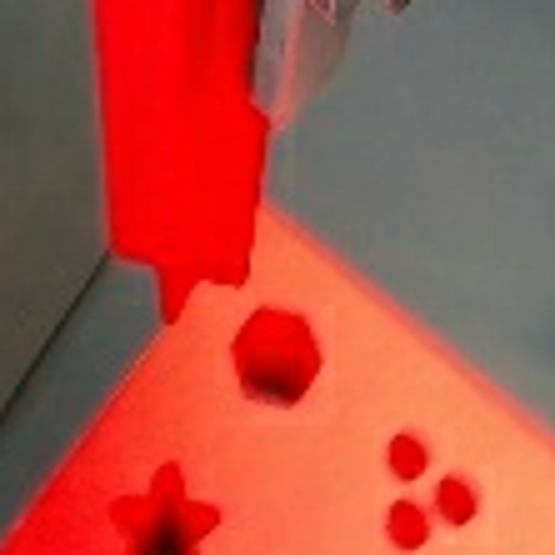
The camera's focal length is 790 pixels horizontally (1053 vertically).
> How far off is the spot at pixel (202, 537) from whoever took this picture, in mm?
Close to 305 mm.
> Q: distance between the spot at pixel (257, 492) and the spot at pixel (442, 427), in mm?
Estimated: 75 mm.
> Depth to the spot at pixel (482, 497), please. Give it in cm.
It's roughly 31.2 cm from the lens.
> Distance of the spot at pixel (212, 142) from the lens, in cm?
About 14.9 cm.
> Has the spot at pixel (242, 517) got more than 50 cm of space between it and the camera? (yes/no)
No
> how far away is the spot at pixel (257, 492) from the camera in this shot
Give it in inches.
Roughly 11.9 in.
